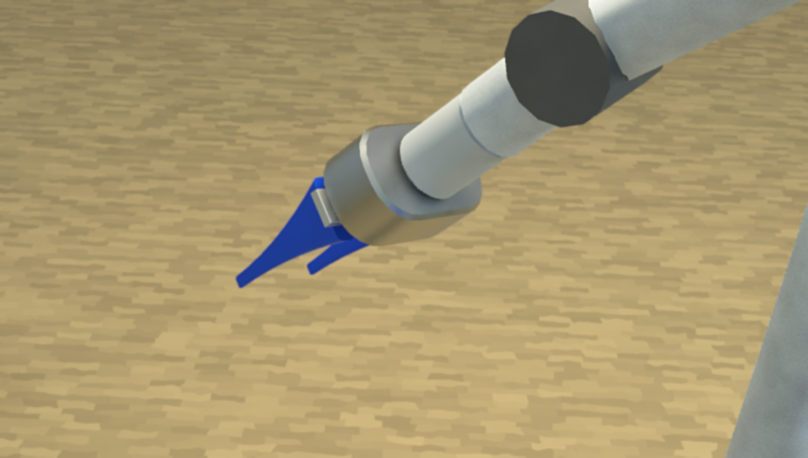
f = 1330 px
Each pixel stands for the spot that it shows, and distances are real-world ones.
[request] how far between the point at 568,158 and the point at 203,94
Tell me briefly.
[reply] Looks like 425 millimeters.
[request] What's nearer the camera in this picture, the point at 585,92 or the point at 203,94? Tell me briefly.
[reply] Should be the point at 585,92.
[request] Quick check: how far is the point at 505,174 from the point at 773,2? Tell me briefly.
[reply] Straight line: 832 millimeters.
[request] Determine whether the point at 250,418 is located at a distance greater than 500 millimeters from the camera.
[reply] Yes.
[request] I'd like to know the distance between the point at 585,92 and the point at 472,84. Tell me briefly.
[reply] roughly 79 millimeters
